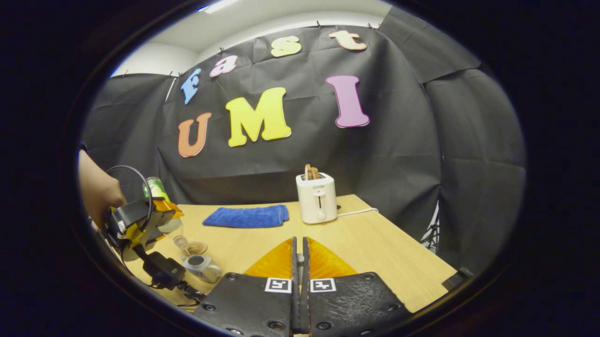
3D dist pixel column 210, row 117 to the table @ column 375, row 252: 1070 millimetres.
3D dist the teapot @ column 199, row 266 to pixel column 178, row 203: 1011 millimetres.
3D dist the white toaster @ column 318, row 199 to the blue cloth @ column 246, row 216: 312 millimetres.
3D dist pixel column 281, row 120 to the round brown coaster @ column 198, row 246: 693 millimetres.
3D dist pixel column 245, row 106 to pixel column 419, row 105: 903 millimetres.
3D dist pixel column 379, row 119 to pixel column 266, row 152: 575 millimetres.
